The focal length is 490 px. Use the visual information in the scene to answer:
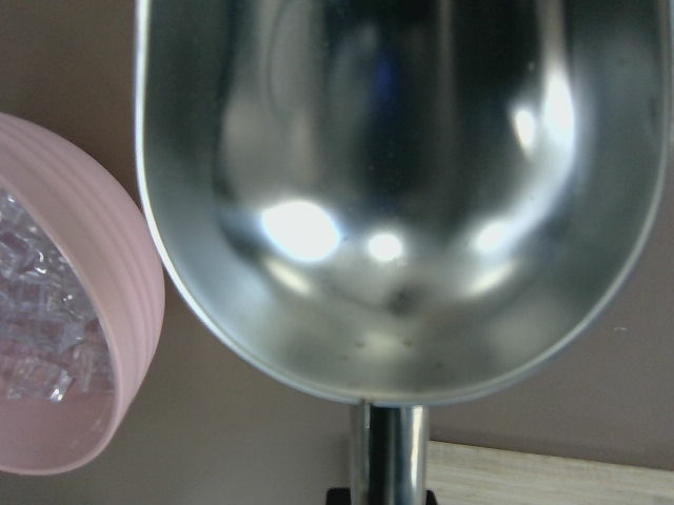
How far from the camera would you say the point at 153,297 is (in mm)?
240

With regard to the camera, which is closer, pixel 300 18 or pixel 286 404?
pixel 300 18

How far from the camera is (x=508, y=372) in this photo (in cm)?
9.4

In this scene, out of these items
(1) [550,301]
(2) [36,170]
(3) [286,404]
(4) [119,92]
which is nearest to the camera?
(1) [550,301]

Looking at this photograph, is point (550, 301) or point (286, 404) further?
point (286, 404)

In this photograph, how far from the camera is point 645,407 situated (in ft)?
0.86

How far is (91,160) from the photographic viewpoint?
9.37 inches

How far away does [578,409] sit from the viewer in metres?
0.27

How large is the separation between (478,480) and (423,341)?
235 millimetres

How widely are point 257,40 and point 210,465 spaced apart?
354 millimetres

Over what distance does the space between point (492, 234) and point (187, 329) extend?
0.26 m

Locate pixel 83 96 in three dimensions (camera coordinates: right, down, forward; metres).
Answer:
(-0.137, -0.083, 0.261)

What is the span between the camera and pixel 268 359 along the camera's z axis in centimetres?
9.5

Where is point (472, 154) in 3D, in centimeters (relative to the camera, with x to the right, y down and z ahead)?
(3.0, -2.2, 10.9)

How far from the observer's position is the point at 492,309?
10.2 centimetres

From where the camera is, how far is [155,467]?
0.40 meters

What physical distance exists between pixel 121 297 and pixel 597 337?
9.11 inches

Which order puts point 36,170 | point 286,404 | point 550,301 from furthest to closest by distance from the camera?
point 286,404
point 36,170
point 550,301

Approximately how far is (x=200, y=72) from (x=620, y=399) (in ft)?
0.89

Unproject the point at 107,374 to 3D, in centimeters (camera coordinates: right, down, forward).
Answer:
(-12.8, 6.9, 27.0)

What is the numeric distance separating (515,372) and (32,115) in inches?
11.57

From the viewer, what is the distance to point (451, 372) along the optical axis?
0.314 ft

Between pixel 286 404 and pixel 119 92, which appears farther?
pixel 286 404
